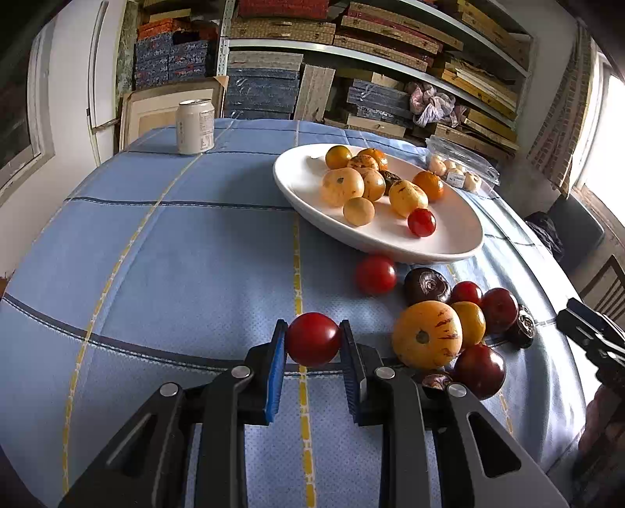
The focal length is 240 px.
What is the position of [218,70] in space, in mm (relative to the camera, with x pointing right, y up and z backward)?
(-501, 1025, -867)

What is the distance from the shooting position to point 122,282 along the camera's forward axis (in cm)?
14.6

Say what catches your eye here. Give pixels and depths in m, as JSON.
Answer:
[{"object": "red tomato", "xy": [312, 338], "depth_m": 0.105}, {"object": "blue tablecloth", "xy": [175, 254], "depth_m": 0.177}]

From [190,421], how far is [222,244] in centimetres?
15.5

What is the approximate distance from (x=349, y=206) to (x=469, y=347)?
15.7 cm

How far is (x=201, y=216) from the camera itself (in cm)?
21.6

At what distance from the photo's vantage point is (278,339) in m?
0.099

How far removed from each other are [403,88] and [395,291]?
4.917 feet

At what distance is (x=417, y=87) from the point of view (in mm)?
1005

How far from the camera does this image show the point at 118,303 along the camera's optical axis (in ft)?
0.439

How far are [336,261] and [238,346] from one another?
0.106 m

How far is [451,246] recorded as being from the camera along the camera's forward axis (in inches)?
9.02

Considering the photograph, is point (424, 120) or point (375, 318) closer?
point (375, 318)

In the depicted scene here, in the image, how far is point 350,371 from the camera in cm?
8.4

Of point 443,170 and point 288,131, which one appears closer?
point 443,170

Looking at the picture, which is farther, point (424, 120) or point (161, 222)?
point (424, 120)

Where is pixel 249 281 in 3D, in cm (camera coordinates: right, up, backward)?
(-4.7, -1.1, -17.2)

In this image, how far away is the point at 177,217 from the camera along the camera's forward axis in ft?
0.685
